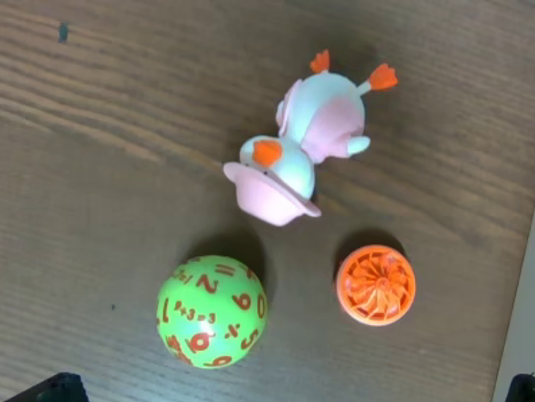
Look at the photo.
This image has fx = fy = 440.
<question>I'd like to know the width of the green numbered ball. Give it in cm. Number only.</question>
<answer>6.0</answer>
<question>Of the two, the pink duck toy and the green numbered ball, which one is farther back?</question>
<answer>pink duck toy</answer>
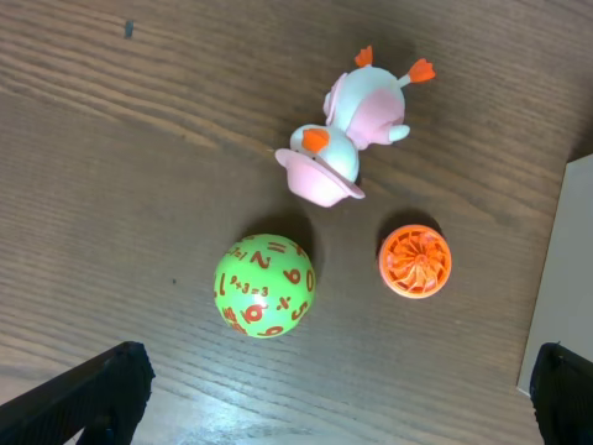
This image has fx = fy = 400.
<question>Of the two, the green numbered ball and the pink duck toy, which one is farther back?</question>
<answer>pink duck toy</answer>
